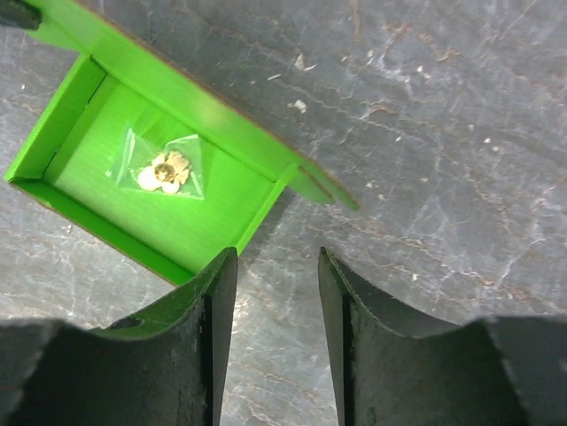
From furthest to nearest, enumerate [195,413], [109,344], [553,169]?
[553,169], [195,413], [109,344]

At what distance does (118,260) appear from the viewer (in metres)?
0.220

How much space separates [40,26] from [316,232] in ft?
0.556

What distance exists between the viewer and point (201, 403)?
0.272 ft

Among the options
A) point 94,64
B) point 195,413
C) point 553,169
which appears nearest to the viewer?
point 195,413

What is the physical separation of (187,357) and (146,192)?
16.2 centimetres

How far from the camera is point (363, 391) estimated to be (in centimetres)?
7.3

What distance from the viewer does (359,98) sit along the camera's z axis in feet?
0.682

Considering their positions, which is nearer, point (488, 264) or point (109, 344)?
point (109, 344)

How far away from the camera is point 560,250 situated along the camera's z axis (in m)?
0.221

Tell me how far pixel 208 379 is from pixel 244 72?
0.172 m

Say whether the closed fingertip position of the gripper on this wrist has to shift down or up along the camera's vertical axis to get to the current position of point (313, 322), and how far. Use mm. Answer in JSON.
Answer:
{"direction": "down", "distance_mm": 53}

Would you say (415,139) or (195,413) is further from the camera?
(415,139)

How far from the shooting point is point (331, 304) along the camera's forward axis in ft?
0.376

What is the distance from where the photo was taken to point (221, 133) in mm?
181

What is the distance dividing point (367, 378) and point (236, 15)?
203mm

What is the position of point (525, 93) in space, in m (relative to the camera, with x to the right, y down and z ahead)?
(0.148, -0.073, 0.208)

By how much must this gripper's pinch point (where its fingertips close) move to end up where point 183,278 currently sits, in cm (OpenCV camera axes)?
(-5.8, 2.1, 6.3)

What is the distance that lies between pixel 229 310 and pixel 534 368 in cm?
10.5

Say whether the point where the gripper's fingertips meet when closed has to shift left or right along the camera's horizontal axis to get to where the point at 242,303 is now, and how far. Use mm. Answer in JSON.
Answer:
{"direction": "left", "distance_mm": 23}

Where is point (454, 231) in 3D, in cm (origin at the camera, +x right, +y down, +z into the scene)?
(10.9, 1.1, 21.9)

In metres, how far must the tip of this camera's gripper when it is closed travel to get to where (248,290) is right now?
0.082

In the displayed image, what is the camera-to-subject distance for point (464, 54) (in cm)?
20.5

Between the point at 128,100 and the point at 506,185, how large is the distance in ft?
0.780

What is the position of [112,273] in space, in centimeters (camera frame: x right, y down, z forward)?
(-10.8, 3.9, 22.1)

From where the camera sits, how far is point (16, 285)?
22.2 cm
